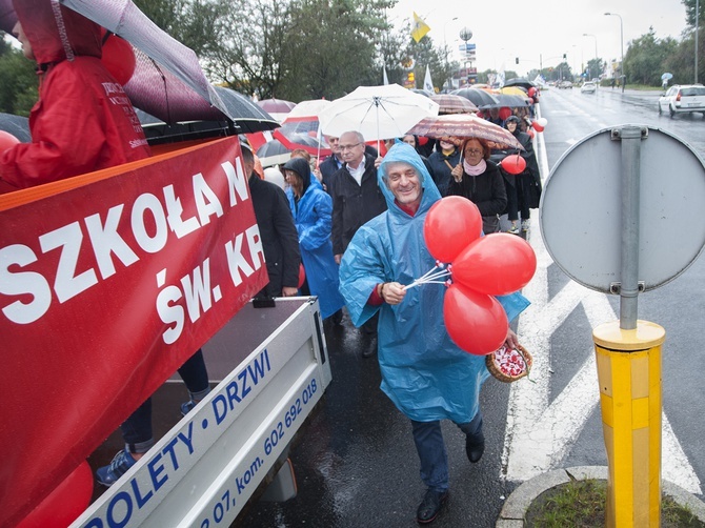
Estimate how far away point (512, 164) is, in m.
7.469
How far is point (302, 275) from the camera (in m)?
5.539
